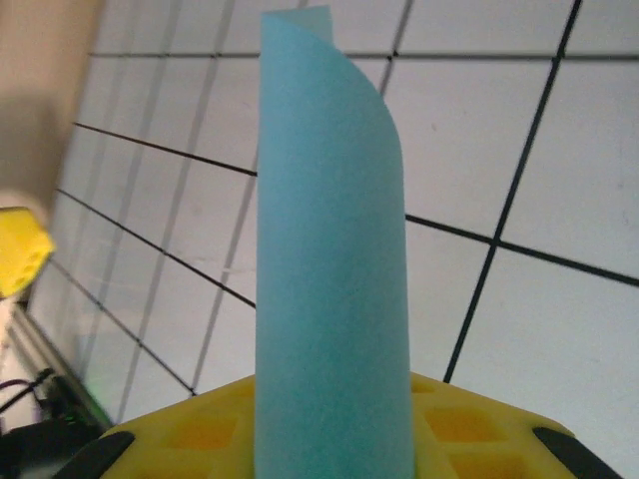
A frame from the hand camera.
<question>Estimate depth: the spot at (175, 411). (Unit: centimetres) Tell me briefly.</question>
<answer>In this image, the depth of the spot at (175, 411) is roughly 7 cm.</answer>
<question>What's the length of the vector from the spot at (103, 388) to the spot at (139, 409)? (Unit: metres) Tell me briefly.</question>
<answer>Measured point to point, the spot at (103, 388) and the spot at (139, 409) are 0.08 m apart.</answer>
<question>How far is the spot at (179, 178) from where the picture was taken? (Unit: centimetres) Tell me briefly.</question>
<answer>In this image, the depth of the spot at (179, 178) is roughly 40 cm.</answer>
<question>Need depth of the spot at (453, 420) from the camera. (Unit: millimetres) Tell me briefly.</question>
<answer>The depth of the spot at (453, 420) is 69 mm.</answer>
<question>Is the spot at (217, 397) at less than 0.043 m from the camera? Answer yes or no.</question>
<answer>No.</answer>
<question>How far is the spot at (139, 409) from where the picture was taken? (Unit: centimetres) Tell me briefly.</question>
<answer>In camera coordinates, the spot at (139, 409) has a depth of 40 cm.</answer>
